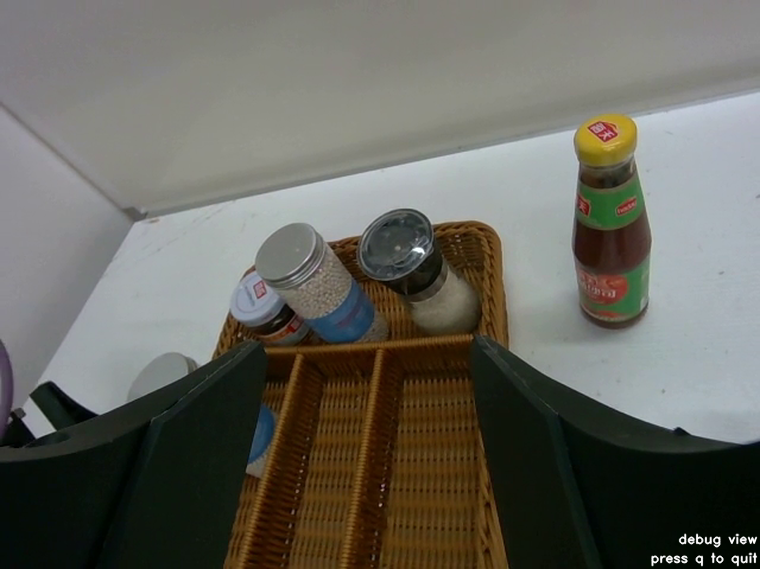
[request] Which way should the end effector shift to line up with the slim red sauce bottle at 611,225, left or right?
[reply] Right for the slim red sauce bottle at 611,225.
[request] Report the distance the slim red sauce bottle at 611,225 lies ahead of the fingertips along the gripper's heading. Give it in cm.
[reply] Looks like 14.0 centimeters.
